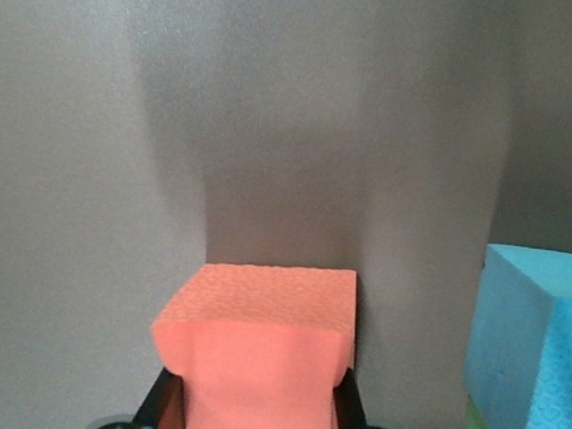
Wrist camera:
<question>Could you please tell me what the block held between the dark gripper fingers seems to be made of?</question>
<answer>Soft foam or sponge-like material.</answer>
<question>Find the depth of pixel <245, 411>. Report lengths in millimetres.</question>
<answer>Approximately 144 mm</answer>
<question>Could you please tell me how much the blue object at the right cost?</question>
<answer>I'm afraid its price can't be told from the photo.</answer>
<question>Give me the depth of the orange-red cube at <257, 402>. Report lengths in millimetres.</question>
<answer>Approximately 143 mm</answer>
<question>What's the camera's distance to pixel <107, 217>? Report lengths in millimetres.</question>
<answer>Approximately 196 mm</answer>
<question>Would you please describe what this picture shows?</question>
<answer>A gripper with dark fingers is squeezing a coral-coloured block in front of a smooth grey surface, with part of a blue block visible at the right edge.</answer>
